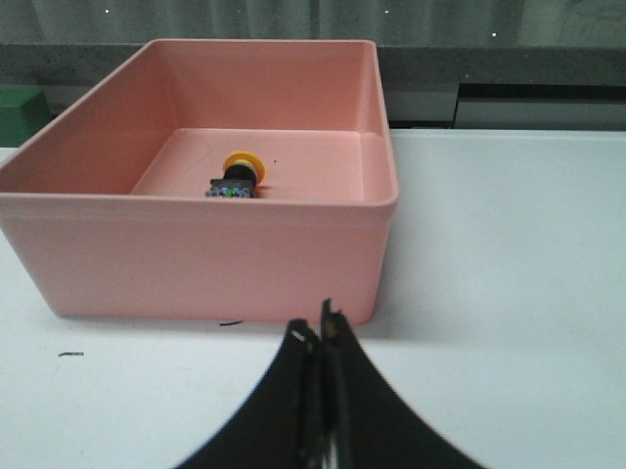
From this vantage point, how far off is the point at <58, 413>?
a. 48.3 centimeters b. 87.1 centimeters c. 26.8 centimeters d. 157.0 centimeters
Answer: c
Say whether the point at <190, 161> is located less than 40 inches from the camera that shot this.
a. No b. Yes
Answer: b
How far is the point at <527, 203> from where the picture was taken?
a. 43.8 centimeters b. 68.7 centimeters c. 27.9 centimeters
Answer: a
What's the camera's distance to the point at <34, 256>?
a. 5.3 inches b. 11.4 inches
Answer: b
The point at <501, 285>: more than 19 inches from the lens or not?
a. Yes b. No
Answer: b
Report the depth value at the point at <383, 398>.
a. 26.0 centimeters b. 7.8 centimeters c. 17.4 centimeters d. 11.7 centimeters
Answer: b
